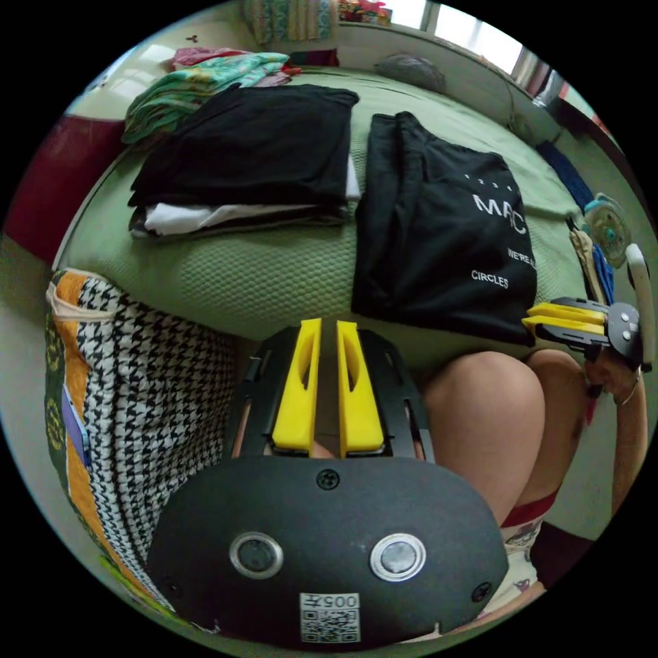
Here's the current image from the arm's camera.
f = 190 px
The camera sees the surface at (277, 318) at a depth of 27.2 centimetres.
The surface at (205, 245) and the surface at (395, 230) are 29.6 centimetres apart.
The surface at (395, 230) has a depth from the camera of 26.0 centimetres.
